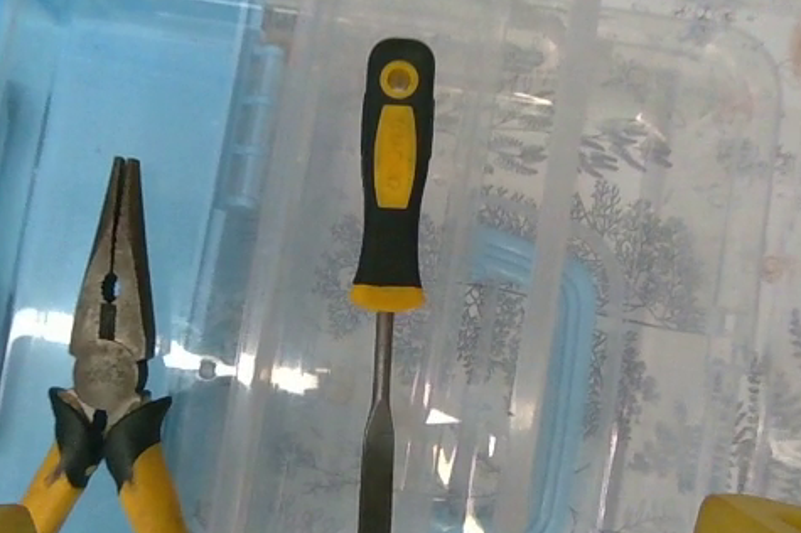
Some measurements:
Should someone push the yellow-handled pliers at pixel 108,420 rightward, as the camera sees it, to bring it within the gripper's reach?
[a] no
[b] yes
b

If a sheet were pulled sideways across the picture so it covered the long thin screwdriver at pixel 397,108 before the yellow-handled pliers at pixel 108,420, which side would it come from, right or left?
[a] left
[b] right
b

Treated as a south-up map, would the yellow-handled pliers at pixel 108,420 lie to the south of the long thin screwdriver at pixel 397,108?
[a] no
[b] yes
a

If you rotated this photo by 180 degrees, would the long thin screwdriver at pixel 397,108 be the lower of the two, compared with the yellow-handled pliers at pixel 108,420?
[a] no
[b] yes
b

